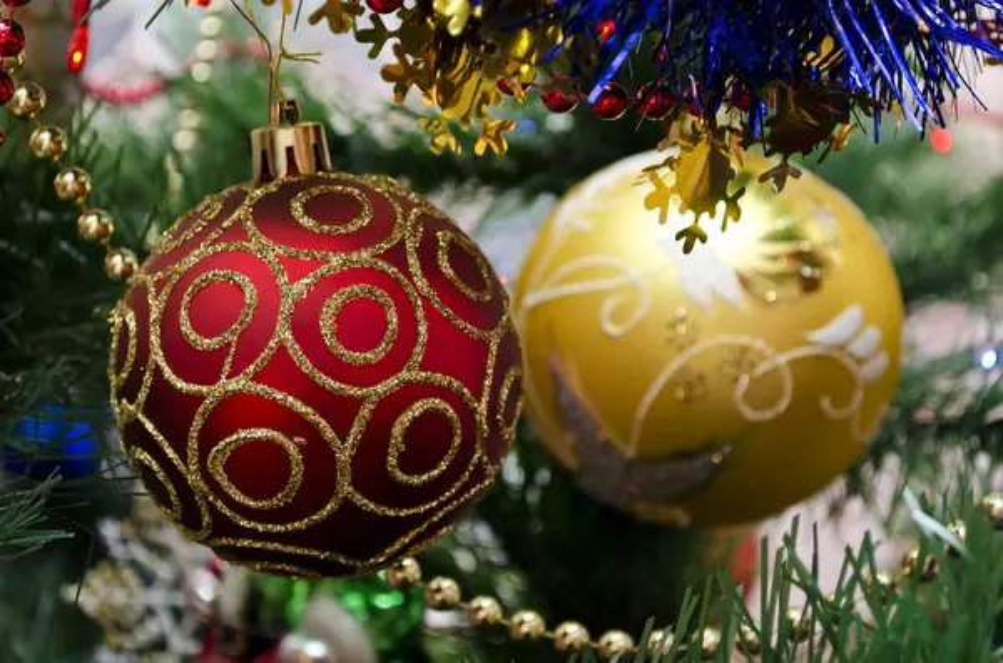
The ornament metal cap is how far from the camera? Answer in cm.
38.3 cm
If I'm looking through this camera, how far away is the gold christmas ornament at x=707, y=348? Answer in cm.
48.1 cm
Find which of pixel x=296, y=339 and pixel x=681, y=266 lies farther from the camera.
pixel x=681, y=266
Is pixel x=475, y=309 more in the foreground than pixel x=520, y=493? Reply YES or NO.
YES
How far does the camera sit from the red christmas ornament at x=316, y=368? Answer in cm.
36.1 cm
